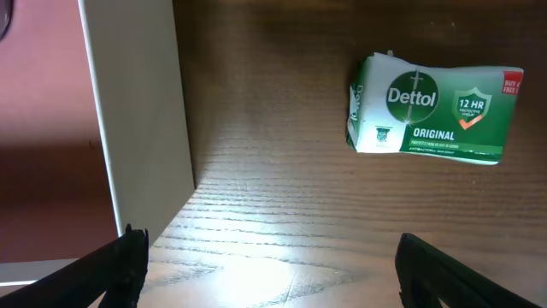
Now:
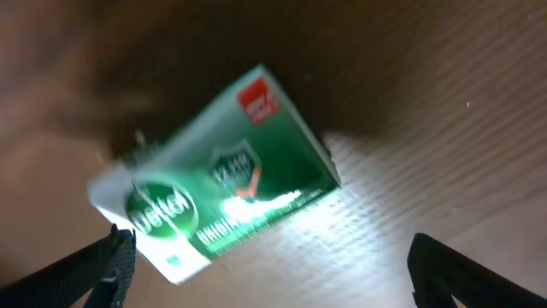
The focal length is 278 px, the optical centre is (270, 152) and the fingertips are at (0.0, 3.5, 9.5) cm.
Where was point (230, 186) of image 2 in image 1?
[461, 113]
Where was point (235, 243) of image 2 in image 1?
[426, 150]
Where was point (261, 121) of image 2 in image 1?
[505, 93]
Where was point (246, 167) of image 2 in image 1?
[478, 110]
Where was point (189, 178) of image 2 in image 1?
[448, 92]
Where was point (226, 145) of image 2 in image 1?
[481, 91]
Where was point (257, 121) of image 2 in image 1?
[504, 91]
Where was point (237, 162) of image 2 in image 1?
[476, 104]
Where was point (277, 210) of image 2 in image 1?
[464, 147]
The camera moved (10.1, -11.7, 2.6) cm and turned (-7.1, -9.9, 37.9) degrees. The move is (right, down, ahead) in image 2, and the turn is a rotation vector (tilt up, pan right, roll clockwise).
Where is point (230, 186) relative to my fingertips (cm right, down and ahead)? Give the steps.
In image 1: (461, 113)
Lens distortion: small
Corrected for the turn = (461, 113) rotated by (7.1, 9.9, -37.9) degrees = (459, -78)
Shift in y = -78 - 186 = -264 px
Pixels from centre = -78 - 152 = -230 px
Depth = (focal length × move down - pixels from centre × move ahead) / shift = (278 × (-11.7) - (-230) × 2.6) / (-264) = (-3252.6 - (-598)) / (-264) = -2654.6 / (-264) = 10.1 cm
Right of the camera = (x - centre x) × depth / focal length = (230 - 270) × 10.1 / 278 = -1.5 cm
Down from the camera = (y - centre y) × depth / focal length = (186 - 152) × 10.1 / 278 = 1.2 cm
Offset = (right, down, depth) - fingertips = (-1.5, 1.2, 10.1) - (0.0, 3.5, 9.5) = (-1.5, -2.3, 0.6) cm
Between the fingers? no
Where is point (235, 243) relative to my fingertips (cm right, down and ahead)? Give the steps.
In image 1: (426, 150)
Lens distortion: small
Corrected for the turn = (426, 150) rotated by (7.1, 9.9, -37.9) degrees = (447, -12)
Shift in y = -12 - 243 = -255 px
Pixels from centre = -12 - 152 = -164 px
Depth = (focal length × move down - pixels from centre × move ahead) / shift = (278 × (-11.7) - (-164) × 2.6) / (-255) = (-3252.6 - (-426.4)) / (-255) = -2826.2 / (-255) = 11.1 cm
Right of the camera = (x - centre x) × depth / focal length = (235 - 270) × 11.1 / 278 = -1.4 cm
Down from the camera = (y - centre y) × depth / focal length = (243 - 152) × 11.1 / 278 = 3.6 cm
Offset = (right, down, depth) - fingertips = (-1.4, 3.6, 11.1) - (0.0, 3.5, 9.5) = (-1.4, 0.1, 1.6) cm
Between the fingers? maybe
